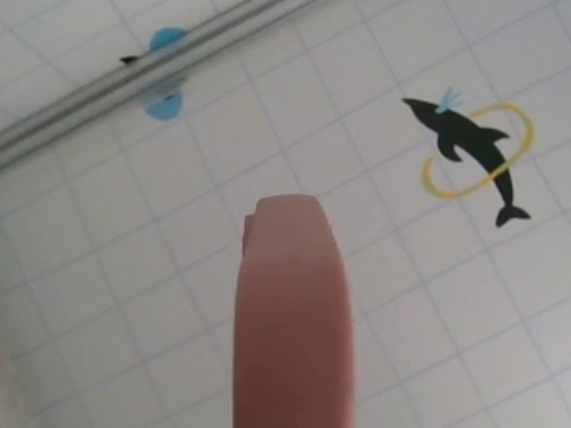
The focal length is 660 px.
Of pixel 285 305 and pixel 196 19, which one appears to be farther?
pixel 196 19

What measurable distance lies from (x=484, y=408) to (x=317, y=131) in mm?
361

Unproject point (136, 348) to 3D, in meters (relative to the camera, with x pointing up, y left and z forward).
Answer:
(-0.156, 0.172, 0.747)

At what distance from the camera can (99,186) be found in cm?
78.2

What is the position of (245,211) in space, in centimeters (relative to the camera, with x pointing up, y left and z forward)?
(0.2, 4.6, 76.0)

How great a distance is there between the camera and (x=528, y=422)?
692 mm

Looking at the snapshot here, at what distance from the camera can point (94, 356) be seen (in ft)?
2.462

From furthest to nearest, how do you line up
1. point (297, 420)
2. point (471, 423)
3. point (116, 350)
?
1. point (116, 350)
2. point (471, 423)
3. point (297, 420)

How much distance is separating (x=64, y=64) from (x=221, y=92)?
0.582ft

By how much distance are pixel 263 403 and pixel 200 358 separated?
0.696 meters

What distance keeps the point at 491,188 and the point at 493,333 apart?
16.1cm

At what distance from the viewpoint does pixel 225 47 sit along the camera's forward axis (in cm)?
77.3

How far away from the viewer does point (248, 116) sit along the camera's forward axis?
2.549ft

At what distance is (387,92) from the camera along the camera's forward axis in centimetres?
76.4

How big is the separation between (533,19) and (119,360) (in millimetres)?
611

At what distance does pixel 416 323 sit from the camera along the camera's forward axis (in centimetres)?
72.0

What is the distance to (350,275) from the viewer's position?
2.416 feet

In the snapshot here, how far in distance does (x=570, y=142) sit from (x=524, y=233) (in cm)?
11.2

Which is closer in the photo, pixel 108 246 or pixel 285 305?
pixel 285 305

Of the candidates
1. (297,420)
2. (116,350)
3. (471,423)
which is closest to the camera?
(297,420)

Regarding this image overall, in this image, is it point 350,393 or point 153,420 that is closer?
point 350,393

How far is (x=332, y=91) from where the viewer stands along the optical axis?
2.530 feet

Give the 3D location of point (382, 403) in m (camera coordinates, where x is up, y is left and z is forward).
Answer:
(-0.209, -0.107, 0.710)
